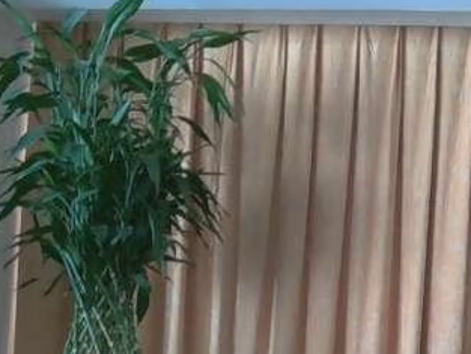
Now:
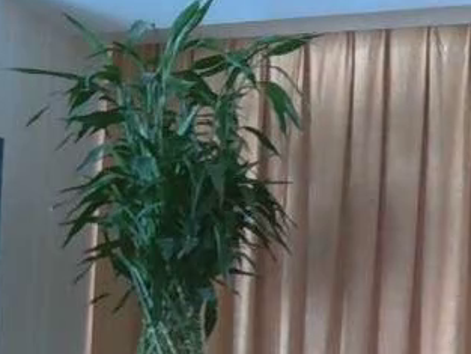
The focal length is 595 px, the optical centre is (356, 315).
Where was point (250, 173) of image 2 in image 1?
[184, 163]
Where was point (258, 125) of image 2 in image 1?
[190, 115]
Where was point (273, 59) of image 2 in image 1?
[206, 51]
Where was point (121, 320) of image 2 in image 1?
[48, 304]
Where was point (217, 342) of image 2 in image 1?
[149, 327]
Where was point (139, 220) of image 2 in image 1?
[72, 207]
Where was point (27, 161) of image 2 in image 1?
out of view
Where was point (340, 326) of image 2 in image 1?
[271, 312]
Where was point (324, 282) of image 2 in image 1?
[255, 269]
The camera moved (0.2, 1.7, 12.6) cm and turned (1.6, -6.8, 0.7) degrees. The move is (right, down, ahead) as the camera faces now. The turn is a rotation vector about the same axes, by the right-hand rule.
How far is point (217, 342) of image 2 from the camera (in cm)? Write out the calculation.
In image 1: (149, 327)
Lens distortion: small
Corrected for the turn = (149, 327) rotated by (-1.6, 6.8, -0.7) degrees = (225, 345)
Shift in x = 225 - 217 = 8 px, too small to triangulate
Depth by eye ~ 261.5 cm
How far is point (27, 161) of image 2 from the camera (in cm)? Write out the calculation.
In image 1: out of view, so can't triangulate
Depth by eye ~ 235.3 cm
